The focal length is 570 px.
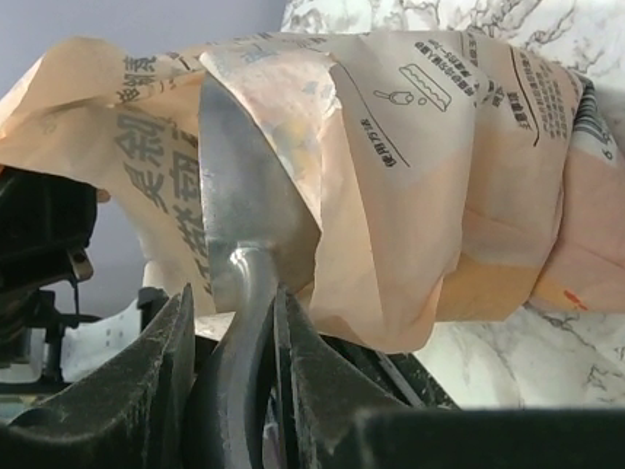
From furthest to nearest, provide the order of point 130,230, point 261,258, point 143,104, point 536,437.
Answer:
point 130,230
point 143,104
point 261,258
point 536,437

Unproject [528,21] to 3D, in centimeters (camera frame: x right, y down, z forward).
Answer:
(11.6, -11.5, 31.8)

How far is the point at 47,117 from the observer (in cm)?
18.4

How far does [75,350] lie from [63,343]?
1.21 inches

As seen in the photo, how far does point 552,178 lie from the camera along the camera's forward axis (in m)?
0.20

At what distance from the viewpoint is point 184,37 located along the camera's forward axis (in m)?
0.66

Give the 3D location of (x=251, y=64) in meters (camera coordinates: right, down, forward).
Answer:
(-0.018, -0.051, 0.169)

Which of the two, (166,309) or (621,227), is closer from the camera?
(166,309)

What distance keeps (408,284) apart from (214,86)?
0.08 meters

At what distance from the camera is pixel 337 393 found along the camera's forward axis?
0.281 feet

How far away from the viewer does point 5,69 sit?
60.2 cm

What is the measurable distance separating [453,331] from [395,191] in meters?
0.21

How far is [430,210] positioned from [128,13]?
1.883ft

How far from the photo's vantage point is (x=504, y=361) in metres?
0.31

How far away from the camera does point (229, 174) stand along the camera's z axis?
0.530 feet

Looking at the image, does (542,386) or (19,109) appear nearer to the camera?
(19,109)

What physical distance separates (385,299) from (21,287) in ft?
0.69

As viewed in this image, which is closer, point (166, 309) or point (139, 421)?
point (139, 421)

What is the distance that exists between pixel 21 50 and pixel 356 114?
0.58 metres

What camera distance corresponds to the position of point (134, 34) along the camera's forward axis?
635 millimetres

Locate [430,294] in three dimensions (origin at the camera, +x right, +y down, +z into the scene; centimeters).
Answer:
(3.3, 1.7, 16.3)

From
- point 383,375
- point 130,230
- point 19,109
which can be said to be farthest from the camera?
point 130,230

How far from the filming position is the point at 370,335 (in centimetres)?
15.9
